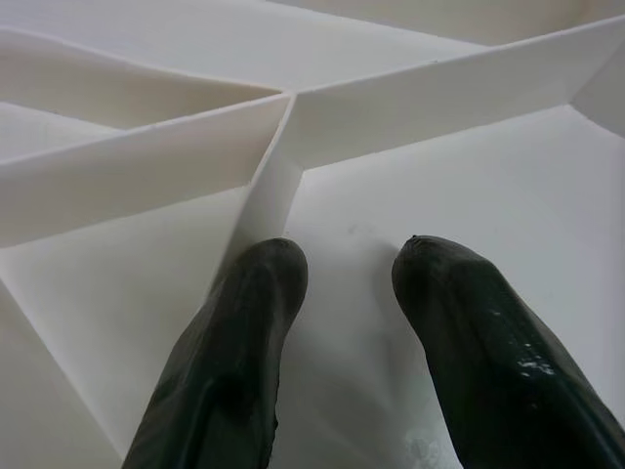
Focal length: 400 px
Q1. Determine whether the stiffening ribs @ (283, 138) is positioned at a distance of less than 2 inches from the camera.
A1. No.

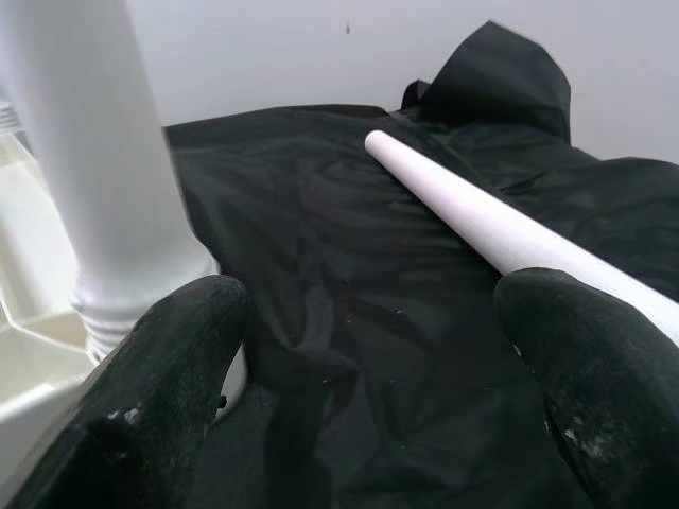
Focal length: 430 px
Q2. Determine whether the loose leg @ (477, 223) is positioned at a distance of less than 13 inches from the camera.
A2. Yes.

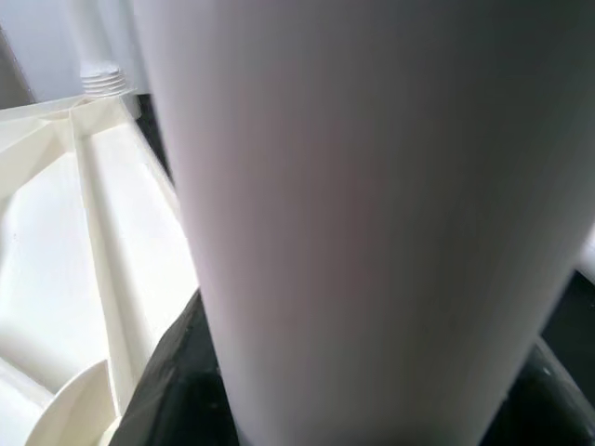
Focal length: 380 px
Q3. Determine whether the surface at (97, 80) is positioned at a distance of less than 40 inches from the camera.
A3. Yes.

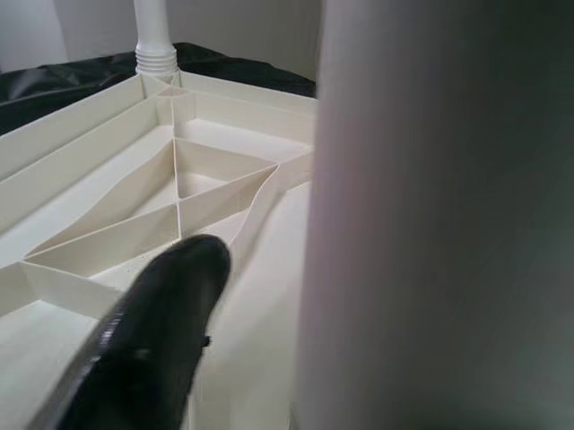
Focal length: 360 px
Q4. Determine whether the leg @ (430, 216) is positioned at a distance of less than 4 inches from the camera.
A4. Yes.

